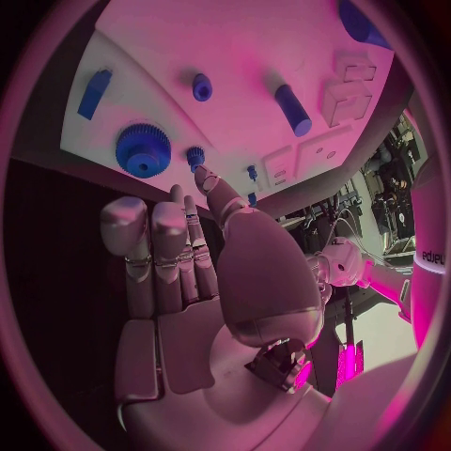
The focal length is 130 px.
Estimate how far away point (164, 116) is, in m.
0.09
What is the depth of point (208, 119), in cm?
9.8
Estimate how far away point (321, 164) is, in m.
0.22
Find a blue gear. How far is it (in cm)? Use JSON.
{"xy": [143, 151], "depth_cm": 9.8}
